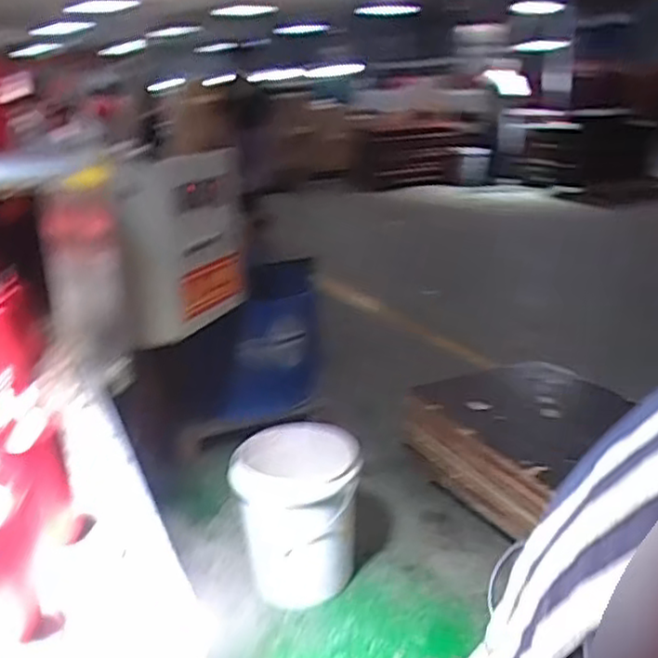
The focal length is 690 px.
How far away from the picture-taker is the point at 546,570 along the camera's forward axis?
223 mm

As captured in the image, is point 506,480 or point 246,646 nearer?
point 246,646

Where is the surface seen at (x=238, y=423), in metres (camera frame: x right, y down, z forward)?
(-0.333, 0.347, 2.546)

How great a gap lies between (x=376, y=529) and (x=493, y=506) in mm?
350

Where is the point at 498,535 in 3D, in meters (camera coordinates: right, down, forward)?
(0.505, 0.616, 2.062)

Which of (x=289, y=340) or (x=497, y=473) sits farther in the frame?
(x=289, y=340)

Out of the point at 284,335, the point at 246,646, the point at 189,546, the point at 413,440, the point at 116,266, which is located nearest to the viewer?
the point at 246,646

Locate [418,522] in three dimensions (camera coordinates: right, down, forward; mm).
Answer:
(271, 585, 2090)

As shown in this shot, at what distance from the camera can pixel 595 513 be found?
199 mm

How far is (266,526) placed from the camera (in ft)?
5.64

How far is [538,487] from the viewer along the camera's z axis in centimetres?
181.4

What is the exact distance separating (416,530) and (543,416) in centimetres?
54.6

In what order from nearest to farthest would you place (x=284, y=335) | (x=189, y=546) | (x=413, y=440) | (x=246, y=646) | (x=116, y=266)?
1. (x=246, y=646)
2. (x=116, y=266)
3. (x=189, y=546)
4. (x=413, y=440)
5. (x=284, y=335)

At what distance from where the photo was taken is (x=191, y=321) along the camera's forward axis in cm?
218.6

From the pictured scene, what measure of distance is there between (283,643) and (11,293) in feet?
3.28

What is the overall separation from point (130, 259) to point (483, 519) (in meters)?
1.28

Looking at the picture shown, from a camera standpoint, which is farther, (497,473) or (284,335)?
(284,335)

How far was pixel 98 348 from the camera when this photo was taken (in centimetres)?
185.8

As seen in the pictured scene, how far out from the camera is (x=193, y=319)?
7.223 feet

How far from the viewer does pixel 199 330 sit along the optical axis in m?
2.26

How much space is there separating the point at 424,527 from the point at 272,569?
52.5 cm

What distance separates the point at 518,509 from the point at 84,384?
117.3 centimetres

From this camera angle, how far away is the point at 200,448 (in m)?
2.45
